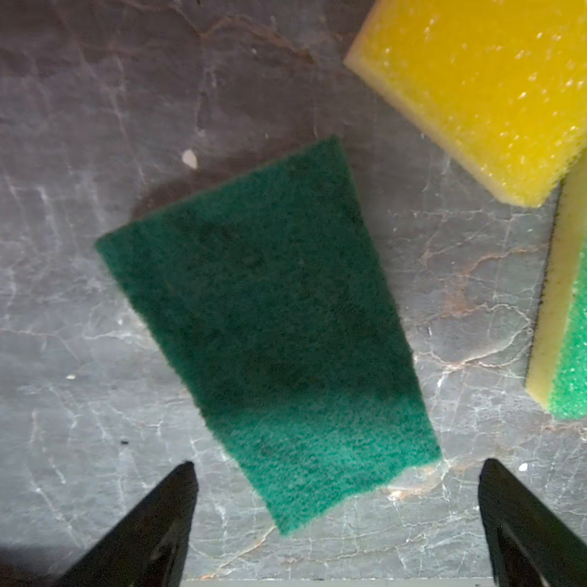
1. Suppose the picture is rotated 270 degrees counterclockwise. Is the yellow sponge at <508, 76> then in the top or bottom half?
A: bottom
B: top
A
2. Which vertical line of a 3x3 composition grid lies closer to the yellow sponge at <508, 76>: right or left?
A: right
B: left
A
